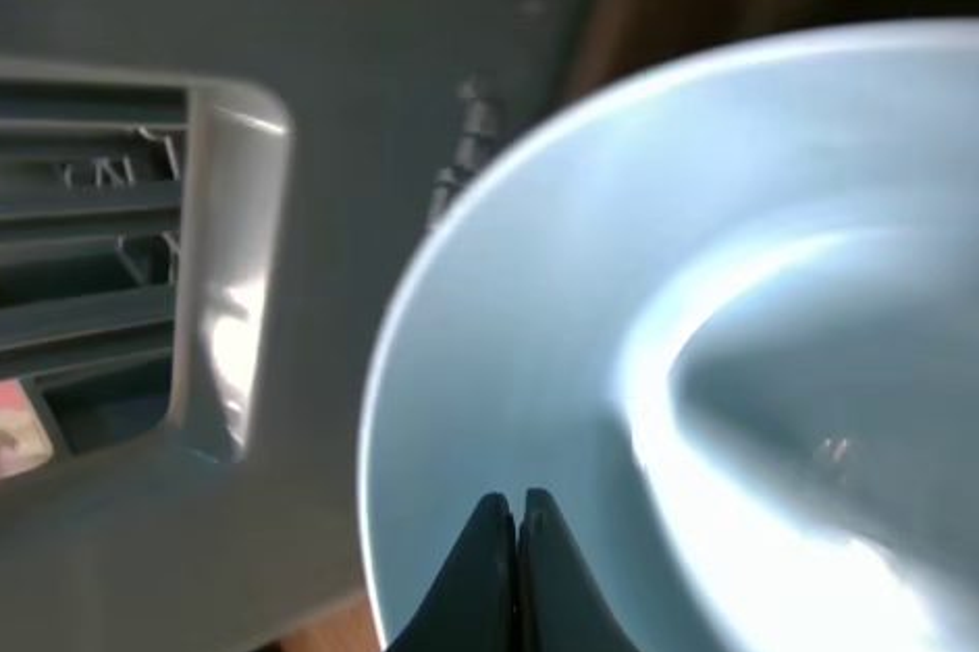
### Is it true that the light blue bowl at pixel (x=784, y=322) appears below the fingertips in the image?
No

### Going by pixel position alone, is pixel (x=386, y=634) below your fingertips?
Yes

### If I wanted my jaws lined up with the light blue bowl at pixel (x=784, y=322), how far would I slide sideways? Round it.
Right 4 cm

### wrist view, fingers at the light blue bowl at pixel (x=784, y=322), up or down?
Up

